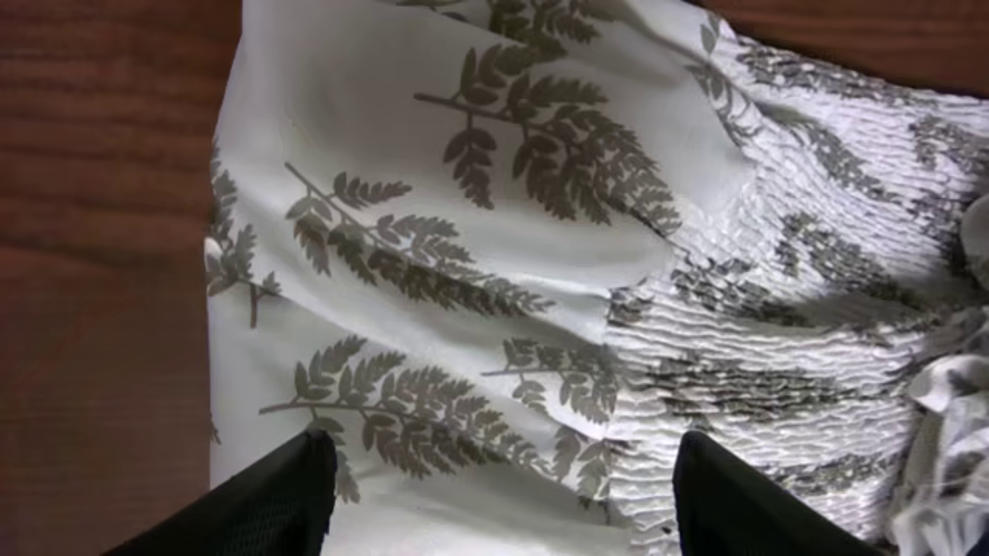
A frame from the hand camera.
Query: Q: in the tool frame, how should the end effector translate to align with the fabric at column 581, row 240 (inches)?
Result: 1.1 right; 0.5 up
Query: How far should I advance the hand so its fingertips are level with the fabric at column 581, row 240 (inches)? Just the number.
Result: 3.1
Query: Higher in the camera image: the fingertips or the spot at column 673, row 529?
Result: the fingertips
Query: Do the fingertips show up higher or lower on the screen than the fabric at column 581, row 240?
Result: lower
